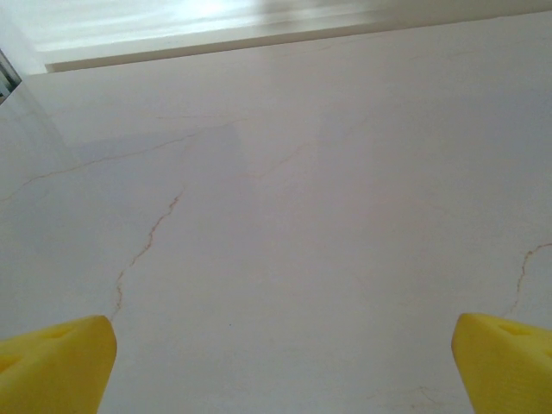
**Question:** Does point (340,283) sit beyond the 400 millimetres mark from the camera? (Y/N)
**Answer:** N

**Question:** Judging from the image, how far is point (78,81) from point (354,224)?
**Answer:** 342 millimetres

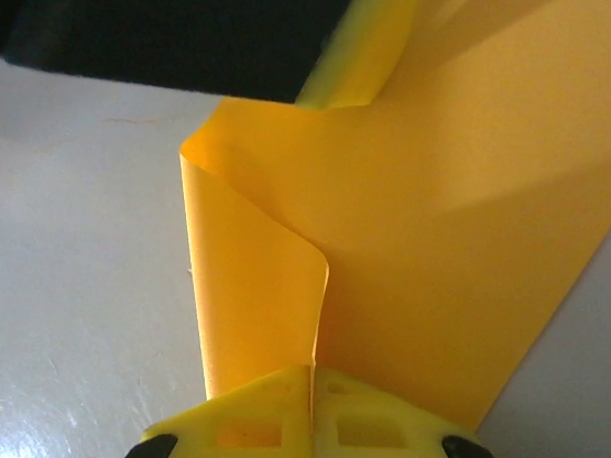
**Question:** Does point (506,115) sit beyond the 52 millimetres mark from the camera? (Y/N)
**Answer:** Y

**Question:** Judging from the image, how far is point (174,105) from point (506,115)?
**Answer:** 97 millimetres

